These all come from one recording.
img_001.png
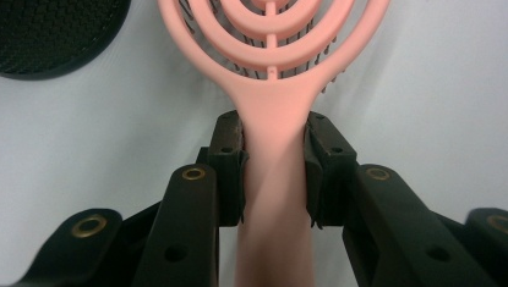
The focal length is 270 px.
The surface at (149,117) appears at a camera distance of 11.2 cm.
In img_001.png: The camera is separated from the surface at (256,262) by 7.7 cm.
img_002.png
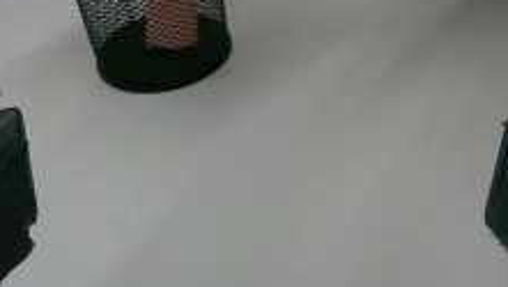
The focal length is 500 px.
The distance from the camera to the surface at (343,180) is 21.4 cm.
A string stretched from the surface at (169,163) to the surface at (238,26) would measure 13.1 cm.
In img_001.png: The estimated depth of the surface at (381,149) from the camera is 10.9 cm.
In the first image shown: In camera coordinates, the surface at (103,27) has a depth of 11.0 cm.
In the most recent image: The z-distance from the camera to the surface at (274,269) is 18.3 cm.
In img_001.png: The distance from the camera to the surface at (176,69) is 11.3 cm.
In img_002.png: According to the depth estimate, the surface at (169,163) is 23.1 cm from the camera.
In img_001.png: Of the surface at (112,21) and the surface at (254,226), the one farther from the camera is the surface at (112,21).
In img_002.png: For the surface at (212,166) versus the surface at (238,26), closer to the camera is the surface at (212,166).
